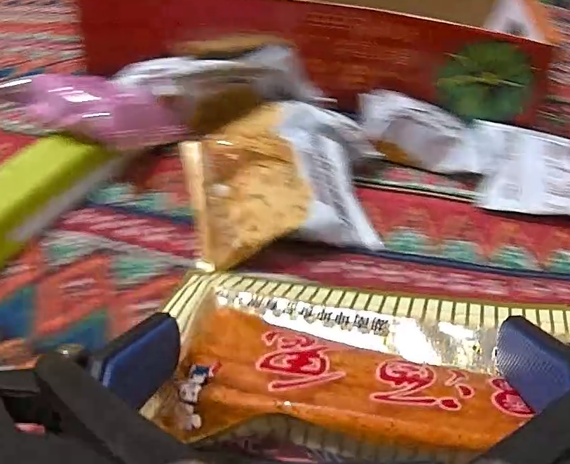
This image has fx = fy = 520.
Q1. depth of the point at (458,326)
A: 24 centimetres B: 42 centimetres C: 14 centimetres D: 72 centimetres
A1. C

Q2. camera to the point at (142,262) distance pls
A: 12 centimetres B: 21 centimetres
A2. B

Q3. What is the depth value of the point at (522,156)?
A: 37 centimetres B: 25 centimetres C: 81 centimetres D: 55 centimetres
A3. B

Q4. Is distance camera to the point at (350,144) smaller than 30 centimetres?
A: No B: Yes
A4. B

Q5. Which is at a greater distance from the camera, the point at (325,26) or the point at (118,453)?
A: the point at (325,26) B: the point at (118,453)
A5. A

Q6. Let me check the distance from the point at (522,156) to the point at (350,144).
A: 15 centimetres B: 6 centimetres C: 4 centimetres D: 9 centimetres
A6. D

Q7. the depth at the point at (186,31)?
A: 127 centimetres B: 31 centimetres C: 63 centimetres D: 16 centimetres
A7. B

